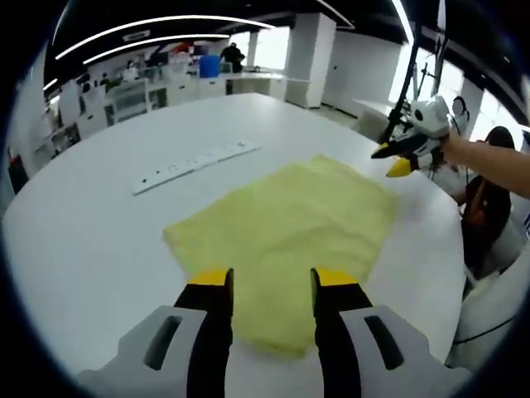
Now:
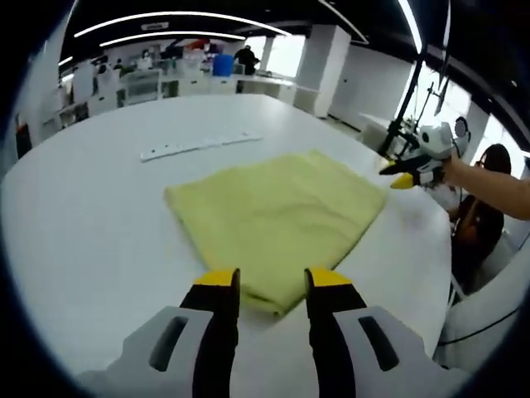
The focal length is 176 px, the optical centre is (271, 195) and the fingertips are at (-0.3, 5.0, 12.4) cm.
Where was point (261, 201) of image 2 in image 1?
[269, 231]
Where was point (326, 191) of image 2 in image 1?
[338, 207]
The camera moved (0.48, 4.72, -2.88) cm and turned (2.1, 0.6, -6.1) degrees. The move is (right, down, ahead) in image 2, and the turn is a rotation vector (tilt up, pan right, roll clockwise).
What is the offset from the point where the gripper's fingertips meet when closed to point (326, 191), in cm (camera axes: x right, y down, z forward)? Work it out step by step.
Same point in image 1: (338, 207)
Lens distortion: small
With the camera's turn undone = (338, 207) rotated by (-2.1, -0.6, 6.1) degrees = (334, 220)
Parallax in y = 220 - 191 = 29 px
Pixels from centre = 220 - 195 = 25 px
Depth = (focal length × move down - pixels from centre × move ahead) / parallax = (176 × 4.72 - 25 × (-2.88)) / 29 = (830.72 - (-72)) / 29 = 902.72 / 29 = 31.1 cm
Right of the camera ≈ 10.0 cm
Down from the camera ≈ -0.7 cm
Offset = (right, down, depth) - fingertips = (10.0, -0.7, 31.1) - (-0.3, 5.0, 12.4) = (10.3, -5.7, 18.7) cm
Between the fingers? no
